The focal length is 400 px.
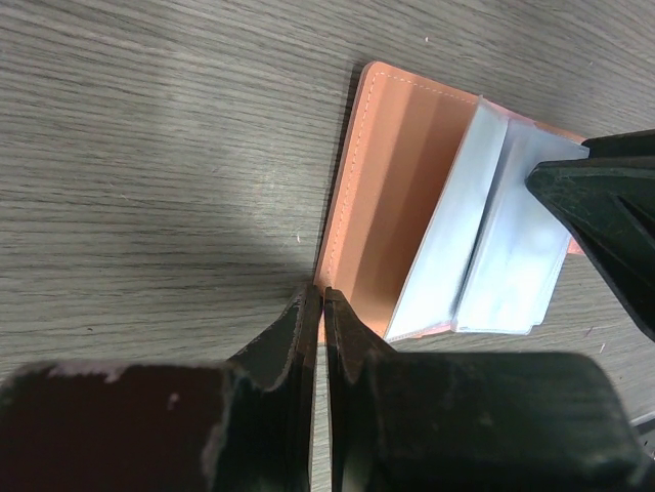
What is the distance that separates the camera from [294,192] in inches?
5.40

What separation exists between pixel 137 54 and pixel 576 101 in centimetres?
19.8

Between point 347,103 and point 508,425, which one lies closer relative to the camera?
point 508,425

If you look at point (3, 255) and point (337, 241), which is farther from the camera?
point (337, 241)

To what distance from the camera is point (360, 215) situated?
0.494 feet

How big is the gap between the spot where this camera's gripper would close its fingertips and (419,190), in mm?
58

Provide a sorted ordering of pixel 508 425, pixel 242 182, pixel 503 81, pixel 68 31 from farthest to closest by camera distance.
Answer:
pixel 503 81 → pixel 242 182 → pixel 68 31 → pixel 508 425

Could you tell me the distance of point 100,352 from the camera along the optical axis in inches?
4.79

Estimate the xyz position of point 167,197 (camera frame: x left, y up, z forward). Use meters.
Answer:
(0.047, 0.015, 0.117)

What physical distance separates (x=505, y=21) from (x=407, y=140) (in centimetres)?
6.7

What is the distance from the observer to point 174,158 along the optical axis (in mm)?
115

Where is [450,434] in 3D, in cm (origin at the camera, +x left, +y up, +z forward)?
(-0.9, -1.4, 3.0)

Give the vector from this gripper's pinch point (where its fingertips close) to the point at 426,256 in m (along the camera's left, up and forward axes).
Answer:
(-0.042, 0.015, 0.011)

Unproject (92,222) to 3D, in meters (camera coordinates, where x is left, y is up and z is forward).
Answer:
(0.065, 0.007, 0.110)

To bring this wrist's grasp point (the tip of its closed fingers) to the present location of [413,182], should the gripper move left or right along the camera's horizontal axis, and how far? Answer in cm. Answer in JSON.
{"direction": "right", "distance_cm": 3.7}

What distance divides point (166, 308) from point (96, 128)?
56 mm

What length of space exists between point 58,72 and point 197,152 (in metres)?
0.037

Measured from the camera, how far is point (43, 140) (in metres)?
0.099

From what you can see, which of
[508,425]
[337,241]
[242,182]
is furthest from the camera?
[337,241]

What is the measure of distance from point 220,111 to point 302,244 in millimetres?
53

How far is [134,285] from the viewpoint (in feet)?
0.395

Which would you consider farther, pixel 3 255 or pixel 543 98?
pixel 543 98

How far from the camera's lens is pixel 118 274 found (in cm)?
11.7

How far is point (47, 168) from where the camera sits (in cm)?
10.1

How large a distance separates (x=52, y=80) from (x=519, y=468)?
0.392 feet

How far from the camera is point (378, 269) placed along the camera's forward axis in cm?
16.3

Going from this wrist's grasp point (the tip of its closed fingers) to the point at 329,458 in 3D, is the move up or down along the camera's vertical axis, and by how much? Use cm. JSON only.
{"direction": "down", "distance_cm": 8.1}
